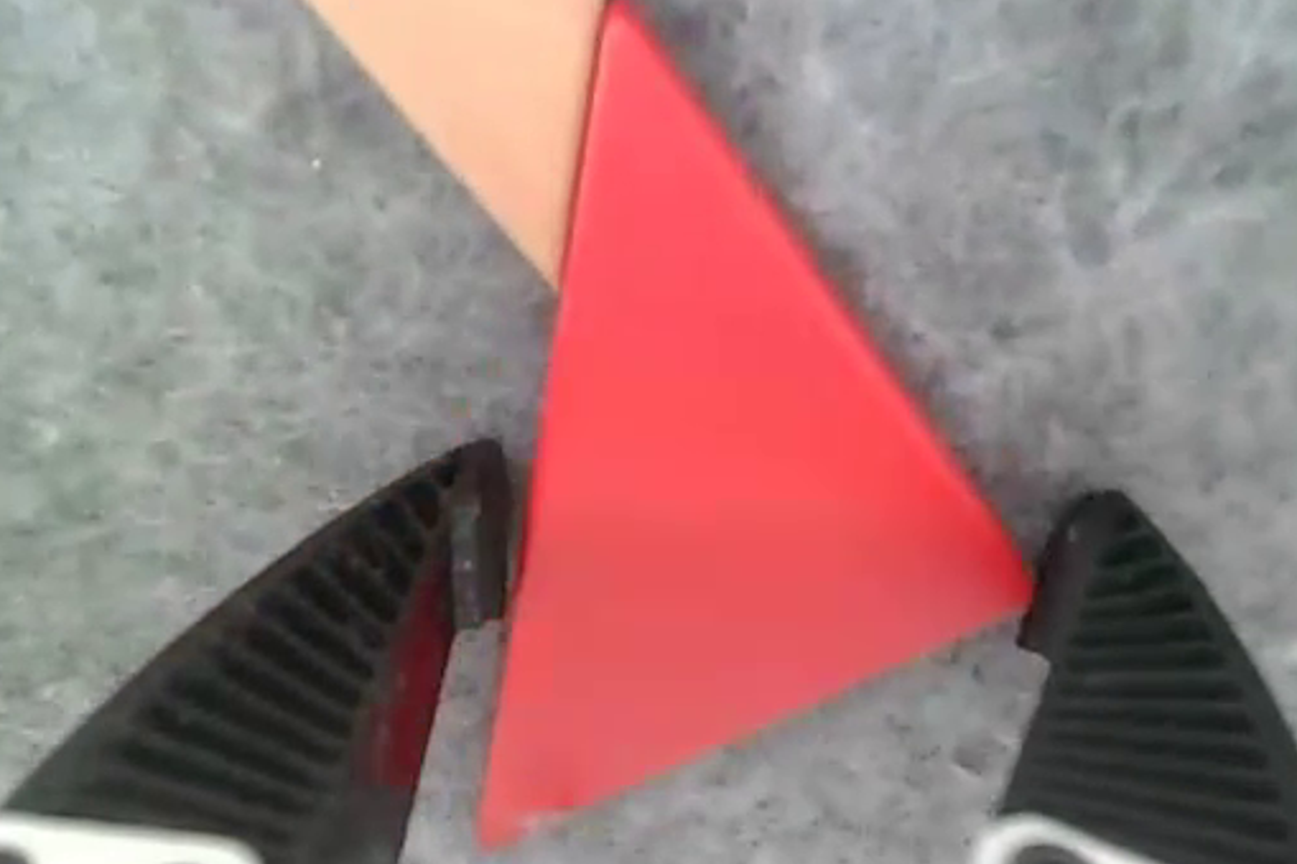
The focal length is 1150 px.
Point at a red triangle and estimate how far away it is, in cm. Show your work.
Pixel: (760, 536)
Edge pixels: (543, 422), (971, 487)
Span in the image = sqrt((971 - 543)^2 + (487 - 422)^2) = 433 px
Physical span ≈ 4.0 cm
Depth = focal length * physical span / span in the image = 1150 * 4.0 / 433 = 10.6 cm
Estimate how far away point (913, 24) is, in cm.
9.2
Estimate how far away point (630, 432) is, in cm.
10.5
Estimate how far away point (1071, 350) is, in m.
0.10
